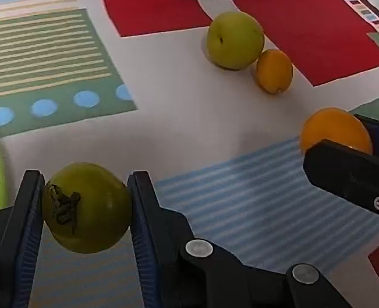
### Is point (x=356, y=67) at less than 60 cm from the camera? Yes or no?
yes

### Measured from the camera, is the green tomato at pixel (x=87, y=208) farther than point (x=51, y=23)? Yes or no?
no

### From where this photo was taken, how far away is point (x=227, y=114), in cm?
around 27.3 cm

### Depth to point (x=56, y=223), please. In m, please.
around 0.103 m

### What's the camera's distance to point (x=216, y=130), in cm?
around 26.1 cm

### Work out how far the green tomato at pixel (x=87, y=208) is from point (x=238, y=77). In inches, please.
around 9.0 in

